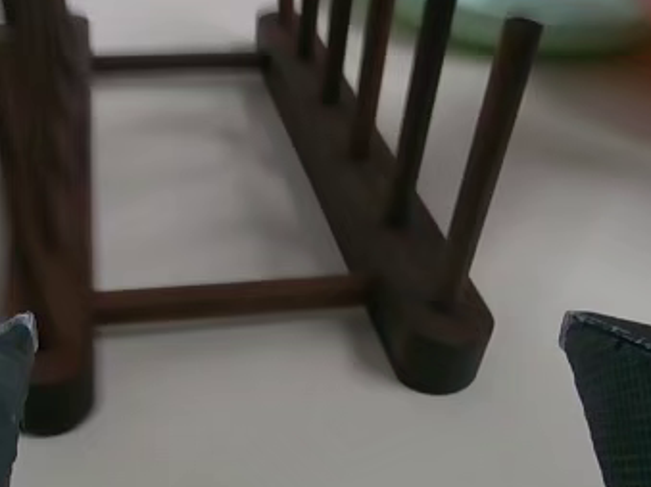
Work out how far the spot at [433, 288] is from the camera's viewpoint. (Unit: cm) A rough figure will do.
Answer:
21
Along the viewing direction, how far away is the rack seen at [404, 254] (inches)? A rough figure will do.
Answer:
9
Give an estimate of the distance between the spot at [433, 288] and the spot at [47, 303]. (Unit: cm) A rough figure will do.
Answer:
10
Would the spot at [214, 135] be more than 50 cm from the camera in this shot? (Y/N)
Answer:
N
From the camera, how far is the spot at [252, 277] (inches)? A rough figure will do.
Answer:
9
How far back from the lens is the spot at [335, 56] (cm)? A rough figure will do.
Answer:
28
